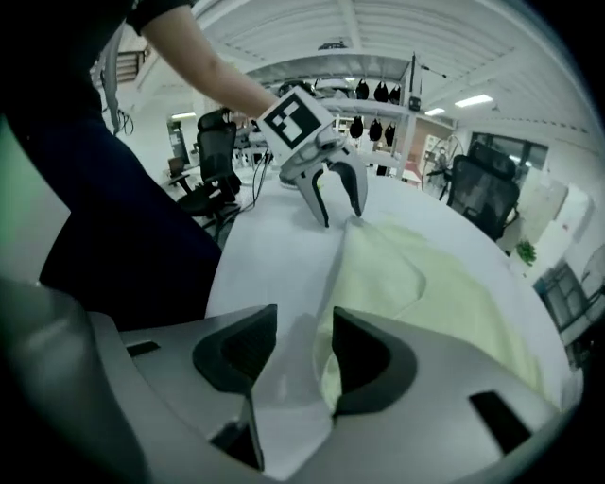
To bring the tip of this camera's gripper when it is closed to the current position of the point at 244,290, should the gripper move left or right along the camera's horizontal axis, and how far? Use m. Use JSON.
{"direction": "left", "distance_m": 0.064}

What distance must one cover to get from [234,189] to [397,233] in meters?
1.229

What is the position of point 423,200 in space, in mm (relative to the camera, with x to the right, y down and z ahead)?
(397, -126, 387)

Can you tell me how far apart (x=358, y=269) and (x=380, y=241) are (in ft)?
0.257

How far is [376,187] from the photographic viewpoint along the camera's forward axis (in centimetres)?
44.0

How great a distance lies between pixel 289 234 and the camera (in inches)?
9.33

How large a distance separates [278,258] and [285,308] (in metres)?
0.074

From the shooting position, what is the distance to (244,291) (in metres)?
0.155

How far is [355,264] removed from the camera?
0.599 feet

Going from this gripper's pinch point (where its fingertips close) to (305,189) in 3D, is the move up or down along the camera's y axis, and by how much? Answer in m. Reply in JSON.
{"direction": "up", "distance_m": 0.128}

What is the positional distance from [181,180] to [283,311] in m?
1.511

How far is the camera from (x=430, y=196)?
432 millimetres

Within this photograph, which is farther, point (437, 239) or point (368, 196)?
point (368, 196)

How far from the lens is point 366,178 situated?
0.200 m

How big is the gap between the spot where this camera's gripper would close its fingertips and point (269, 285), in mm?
66

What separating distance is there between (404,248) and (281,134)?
24.8cm

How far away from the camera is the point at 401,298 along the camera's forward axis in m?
0.143

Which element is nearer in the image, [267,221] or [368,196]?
[267,221]

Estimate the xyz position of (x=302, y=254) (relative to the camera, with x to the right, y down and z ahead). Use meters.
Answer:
(-0.002, 0.023, 0.203)

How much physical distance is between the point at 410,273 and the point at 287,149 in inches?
9.14

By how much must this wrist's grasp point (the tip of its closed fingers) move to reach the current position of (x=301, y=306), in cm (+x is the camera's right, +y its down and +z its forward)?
(0.4, 2.0, 3.7)

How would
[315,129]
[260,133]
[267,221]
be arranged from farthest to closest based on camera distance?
[260,133] → [267,221] → [315,129]

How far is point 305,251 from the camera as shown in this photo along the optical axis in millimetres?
207

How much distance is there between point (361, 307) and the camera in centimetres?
13.1

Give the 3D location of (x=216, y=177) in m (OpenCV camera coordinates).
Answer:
(-0.615, -0.427, 0.856)

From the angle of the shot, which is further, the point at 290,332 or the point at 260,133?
the point at 260,133

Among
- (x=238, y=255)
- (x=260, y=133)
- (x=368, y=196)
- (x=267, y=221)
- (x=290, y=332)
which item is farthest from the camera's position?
(x=260, y=133)
